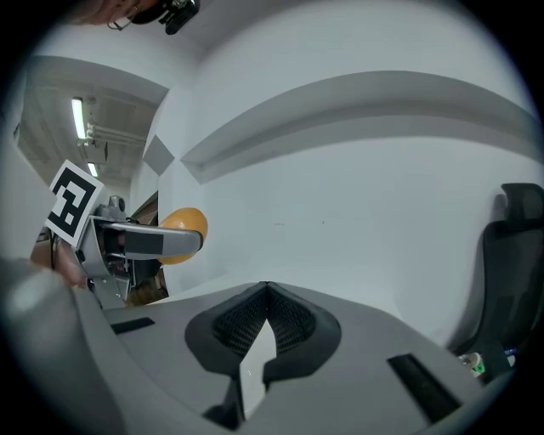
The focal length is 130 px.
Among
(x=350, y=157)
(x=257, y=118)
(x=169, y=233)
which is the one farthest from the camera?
(x=257, y=118)

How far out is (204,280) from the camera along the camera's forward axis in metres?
0.776

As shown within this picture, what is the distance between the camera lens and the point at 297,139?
1.530ft

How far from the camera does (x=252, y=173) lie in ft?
1.894

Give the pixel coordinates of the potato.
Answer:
[186, 223]

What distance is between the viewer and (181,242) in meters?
0.116

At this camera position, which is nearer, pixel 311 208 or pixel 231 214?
pixel 311 208

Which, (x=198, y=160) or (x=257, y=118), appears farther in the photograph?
(x=198, y=160)

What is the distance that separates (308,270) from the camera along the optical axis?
0.451 m

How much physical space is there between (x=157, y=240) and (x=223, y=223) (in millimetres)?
602

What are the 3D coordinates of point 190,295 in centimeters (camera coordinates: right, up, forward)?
(-33.7, -32.3, 43.5)

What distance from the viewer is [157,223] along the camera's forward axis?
3.137 ft

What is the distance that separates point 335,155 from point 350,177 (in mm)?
99

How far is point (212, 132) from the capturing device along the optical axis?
1.619ft

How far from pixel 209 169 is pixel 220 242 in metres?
0.467

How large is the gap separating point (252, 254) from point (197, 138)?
2.172 feet

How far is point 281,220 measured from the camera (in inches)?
19.93

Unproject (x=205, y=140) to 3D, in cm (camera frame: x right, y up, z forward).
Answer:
(-33.2, 38.6, 54.3)
